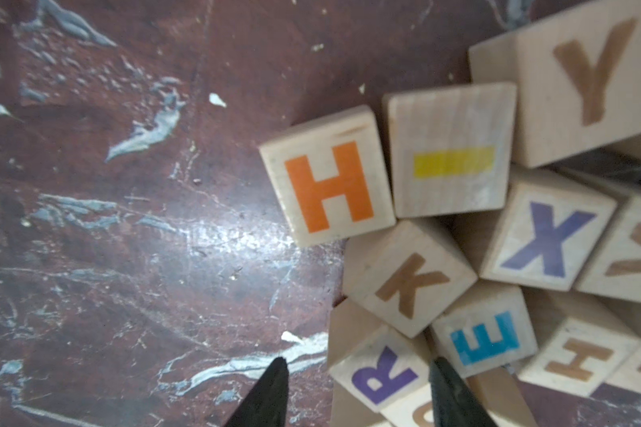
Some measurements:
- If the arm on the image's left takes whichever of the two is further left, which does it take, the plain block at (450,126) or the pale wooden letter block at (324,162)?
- The pale wooden letter block.
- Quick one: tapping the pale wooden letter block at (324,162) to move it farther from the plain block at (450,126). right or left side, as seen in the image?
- Right.
